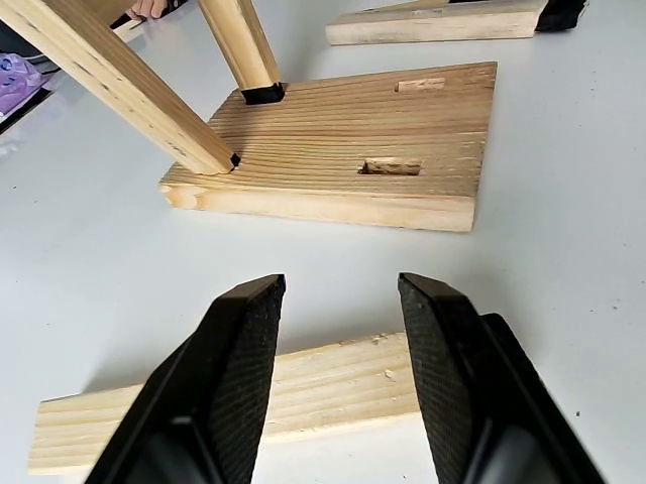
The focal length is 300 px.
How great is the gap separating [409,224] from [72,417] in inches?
8.26

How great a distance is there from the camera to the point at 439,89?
216 millimetres

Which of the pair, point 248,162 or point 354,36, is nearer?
point 248,162

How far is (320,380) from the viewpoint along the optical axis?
13.1cm

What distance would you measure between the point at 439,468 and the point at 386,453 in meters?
0.064

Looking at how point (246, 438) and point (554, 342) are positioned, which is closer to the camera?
point (246, 438)

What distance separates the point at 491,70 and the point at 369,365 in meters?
0.218

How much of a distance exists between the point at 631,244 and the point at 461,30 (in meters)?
0.250

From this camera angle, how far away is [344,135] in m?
0.217

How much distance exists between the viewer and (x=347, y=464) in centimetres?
12.5

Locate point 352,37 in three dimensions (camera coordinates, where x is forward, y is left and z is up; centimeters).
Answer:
(32.4, -2.2, 23.7)

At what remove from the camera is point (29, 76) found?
595mm

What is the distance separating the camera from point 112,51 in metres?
0.159

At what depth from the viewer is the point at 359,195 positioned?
0.597 ft

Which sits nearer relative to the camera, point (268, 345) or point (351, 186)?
point (268, 345)

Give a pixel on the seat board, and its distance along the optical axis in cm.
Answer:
[342,151], 20.8 cm

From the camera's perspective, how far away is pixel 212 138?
21.1 cm

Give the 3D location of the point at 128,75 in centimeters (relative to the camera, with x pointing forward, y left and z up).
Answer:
(16.7, 11.1, 10.2)
